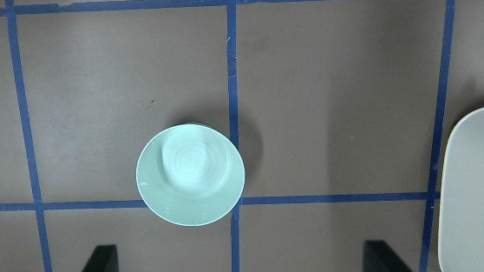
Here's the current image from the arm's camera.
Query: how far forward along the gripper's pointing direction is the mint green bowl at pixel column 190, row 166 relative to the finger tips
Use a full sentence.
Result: For the fingertips to be even with the mint green bowl at pixel column 190, row 166, the arm must advance 31.8 centimeters.
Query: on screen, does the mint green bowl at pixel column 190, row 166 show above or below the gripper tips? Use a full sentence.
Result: In the frame, the mint green bowl at pixel column 190, row 166 is above the gripper tips.
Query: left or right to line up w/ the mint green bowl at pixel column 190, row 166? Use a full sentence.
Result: To center on the mint green bowl at pixel column 190, row 166, the arm must translate left.
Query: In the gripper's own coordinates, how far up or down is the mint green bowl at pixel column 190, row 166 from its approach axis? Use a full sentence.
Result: The gripper's vertical error to the mint green bowl at pixel column 190, row 166, expressed in its own frame, is 5.0 centimeters down.
